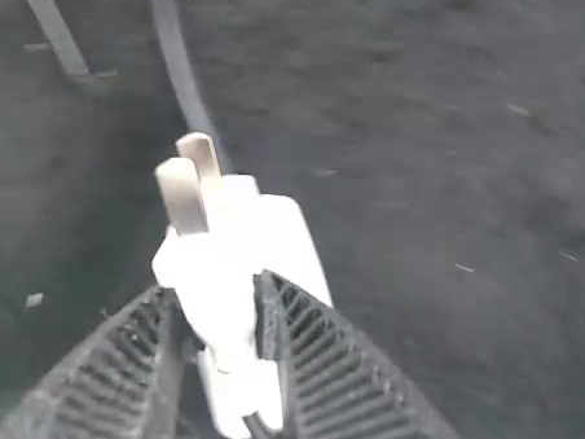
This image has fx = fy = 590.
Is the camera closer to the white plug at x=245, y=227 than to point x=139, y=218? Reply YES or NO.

YES

